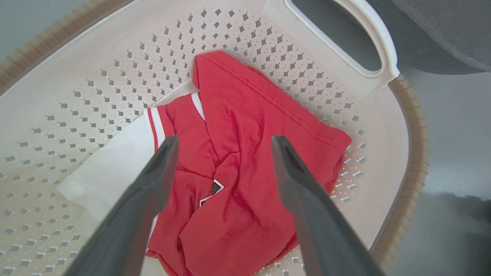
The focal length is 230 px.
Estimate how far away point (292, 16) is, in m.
0.201
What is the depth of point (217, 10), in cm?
22.0
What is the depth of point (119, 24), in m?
0.171
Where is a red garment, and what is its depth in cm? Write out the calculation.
Position in the image: (220, 238)
Edges: (161, 263), (284, 93)
Apparent size = √((284 − 161)² + (263 − 93)²) = 210 px
True size ≈ 21.6 cm
Distance from the camera = focal length × true size / apparent size = 230 × 21.6 / 210 = 23.7 cm
